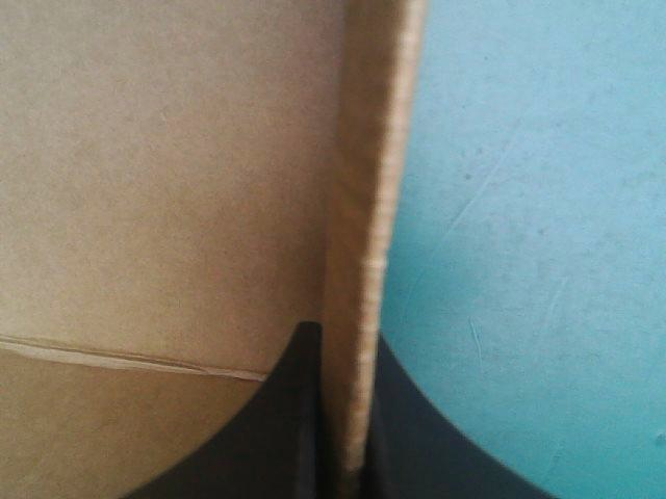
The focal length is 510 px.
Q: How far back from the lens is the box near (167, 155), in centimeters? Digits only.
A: 17.2
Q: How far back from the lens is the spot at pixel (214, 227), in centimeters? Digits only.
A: 17.5
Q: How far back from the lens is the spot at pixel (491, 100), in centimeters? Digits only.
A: 17.1
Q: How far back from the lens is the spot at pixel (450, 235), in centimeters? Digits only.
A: 17.7
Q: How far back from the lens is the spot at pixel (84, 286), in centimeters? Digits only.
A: 18.1
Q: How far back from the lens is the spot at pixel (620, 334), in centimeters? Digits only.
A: 17.9
